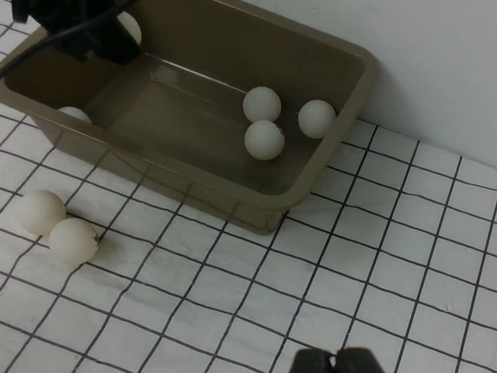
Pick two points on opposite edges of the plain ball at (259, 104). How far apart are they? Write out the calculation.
Actual size ≈ 4.0 cm
Edge pixels: (243, 104), (281, 104)
Apparent size = 281 - 243 = 38 px
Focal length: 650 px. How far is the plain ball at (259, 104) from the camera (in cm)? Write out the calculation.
Depth = focal length * actual size / apparent size = 650 * 4.0 / 38 = 68.4 cm
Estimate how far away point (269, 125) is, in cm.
65.7
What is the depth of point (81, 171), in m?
0.65
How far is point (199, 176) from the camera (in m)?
0.55
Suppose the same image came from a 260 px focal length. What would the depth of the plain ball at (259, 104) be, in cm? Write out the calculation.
Depth = focal length * actual size / apparent size = 260 * 4.0 / 38 = 27.4 cm
